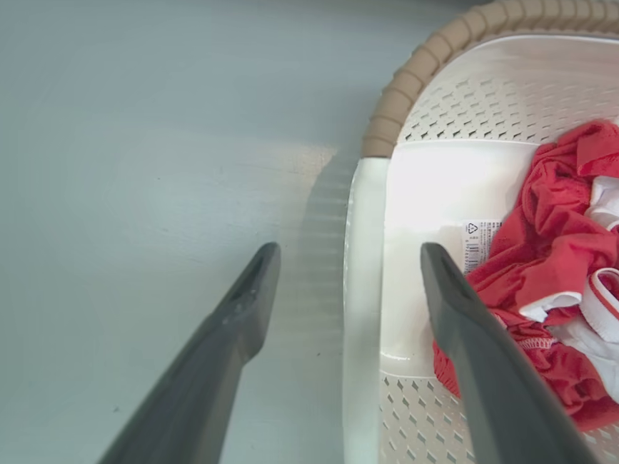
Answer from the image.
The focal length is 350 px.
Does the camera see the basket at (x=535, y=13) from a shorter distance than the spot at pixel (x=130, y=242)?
Yes
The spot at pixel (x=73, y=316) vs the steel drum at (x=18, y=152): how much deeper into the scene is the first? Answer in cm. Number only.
Not visible
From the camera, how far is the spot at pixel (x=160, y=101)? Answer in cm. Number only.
24.0
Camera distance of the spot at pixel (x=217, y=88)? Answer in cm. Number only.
24.3
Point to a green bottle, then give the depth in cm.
Not visible
